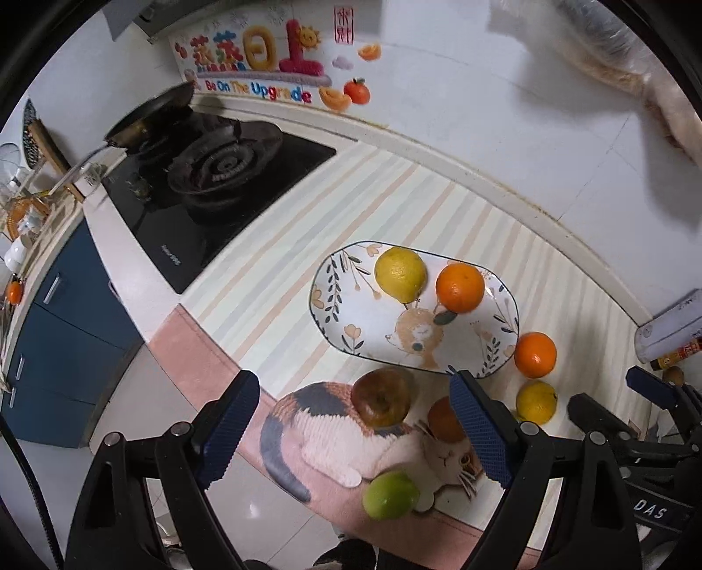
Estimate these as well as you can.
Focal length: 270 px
Query: Going from the yellow fruit at (400,270) to the brown fruit at (381,398), what are the camera-frame left/right, up/down and forward/back distances? Roughly is fine.
Result: 3 centimeters left / 13 centimeters down / 5 centimeters back
Query: what's the camera-frame offset from the brown fruit at (381,398) to the white floral plate at (362,321) (left/right, up/down, forward/back)? Roughly is fine.
Result: 2 centimeters left / 7 centimeters up / 9 centimeters forward
Query: Is the yellow fruit at (400,270) too broad to fit between fingers with a 3 centimeters opening?
Result: yep
